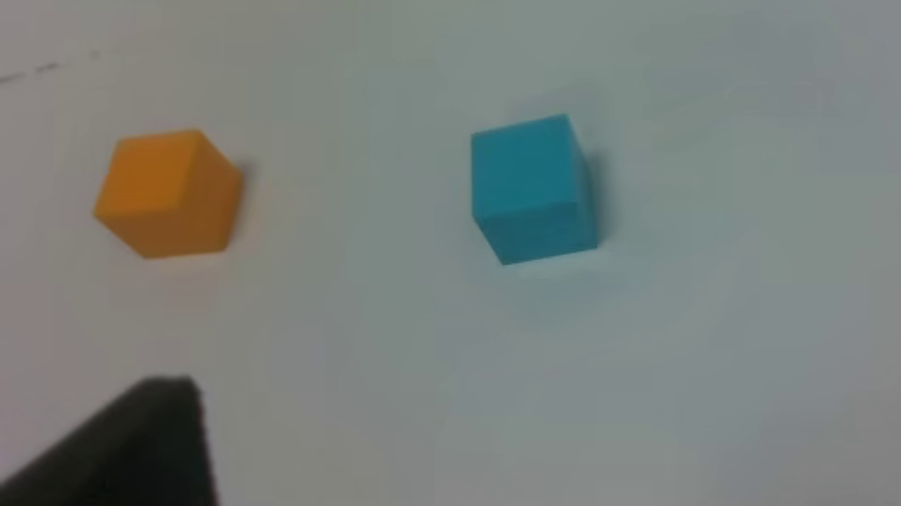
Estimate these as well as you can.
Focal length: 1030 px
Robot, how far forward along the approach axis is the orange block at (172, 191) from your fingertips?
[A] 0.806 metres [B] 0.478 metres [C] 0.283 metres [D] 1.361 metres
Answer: [C]
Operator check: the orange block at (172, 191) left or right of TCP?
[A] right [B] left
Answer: [B]
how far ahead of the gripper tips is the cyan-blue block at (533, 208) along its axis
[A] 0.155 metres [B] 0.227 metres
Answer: [B]
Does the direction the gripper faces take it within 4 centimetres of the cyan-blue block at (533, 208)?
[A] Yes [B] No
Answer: [B]
